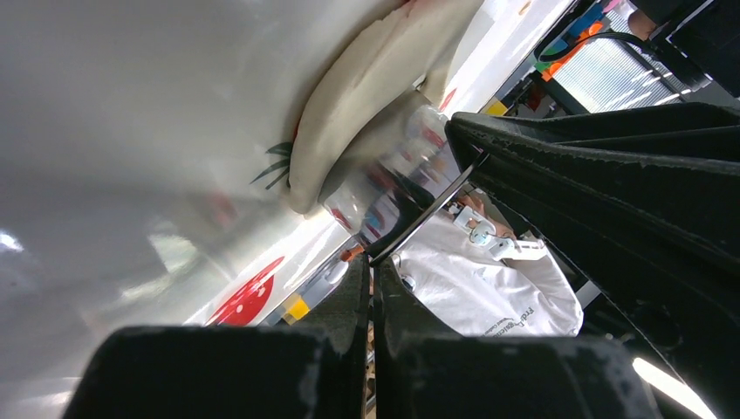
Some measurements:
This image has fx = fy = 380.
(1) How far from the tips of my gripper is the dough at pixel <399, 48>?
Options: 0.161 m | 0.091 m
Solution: 0.091 m
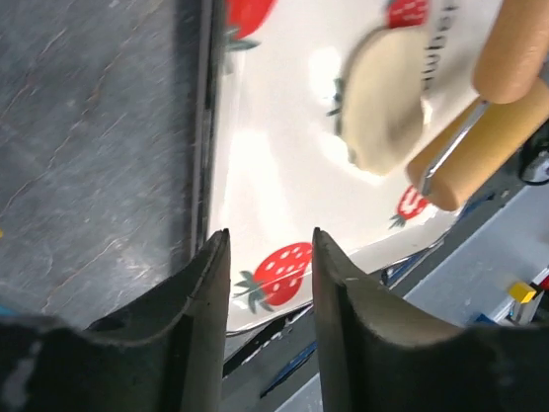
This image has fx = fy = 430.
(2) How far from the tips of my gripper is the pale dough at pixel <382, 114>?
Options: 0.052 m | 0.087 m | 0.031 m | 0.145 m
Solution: 0.145 m
